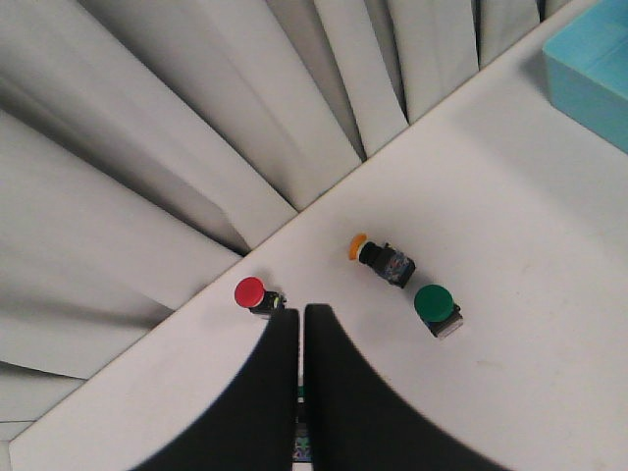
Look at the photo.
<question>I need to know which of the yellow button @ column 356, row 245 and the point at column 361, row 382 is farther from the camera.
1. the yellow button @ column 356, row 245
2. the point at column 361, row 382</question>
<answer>1</answer>
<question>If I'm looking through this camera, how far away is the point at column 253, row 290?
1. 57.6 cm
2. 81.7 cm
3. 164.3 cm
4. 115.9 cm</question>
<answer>1</answer>
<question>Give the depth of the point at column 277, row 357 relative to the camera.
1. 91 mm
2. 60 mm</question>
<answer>1</answer>
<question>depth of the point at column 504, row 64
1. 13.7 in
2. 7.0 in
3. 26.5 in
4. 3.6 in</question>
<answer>3</answer>
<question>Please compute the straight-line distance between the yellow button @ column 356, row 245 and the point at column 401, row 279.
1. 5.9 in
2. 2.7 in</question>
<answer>2</answer>
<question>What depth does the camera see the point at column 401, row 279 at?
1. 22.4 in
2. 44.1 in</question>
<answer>1</answer>
